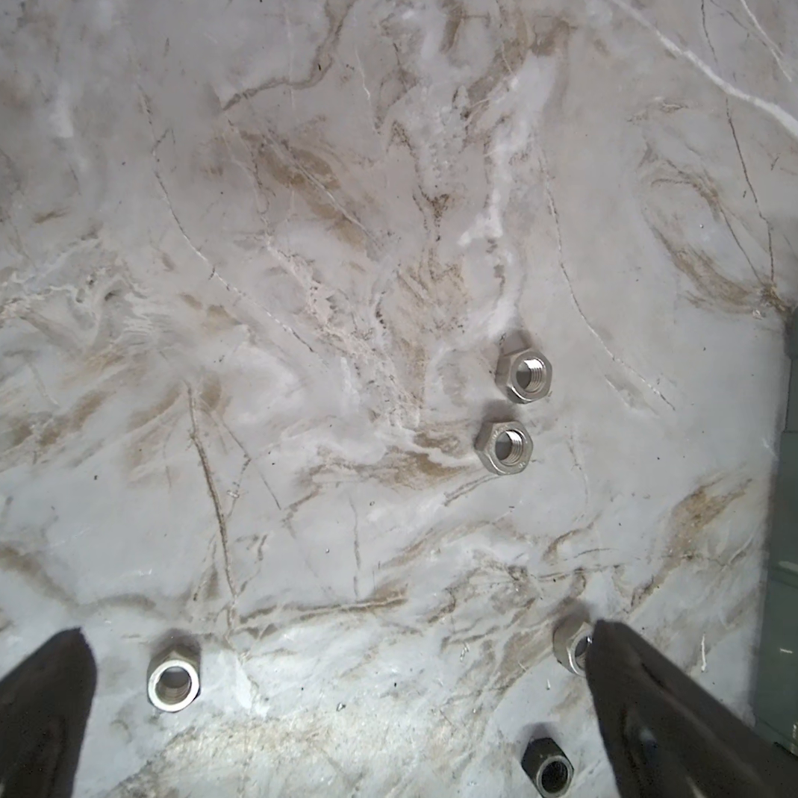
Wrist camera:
Prompt: Say the small black nut at (544, 762) is blown leftward. Does it drift toward the edge or the middle of the image?
Response: the middle

Prompt: Cropping away the lower part of the picture bit by bit, which of the small black nut at (544, 762) or the silver nut at (505, 441) is the last to remain?
Response: the silver nut

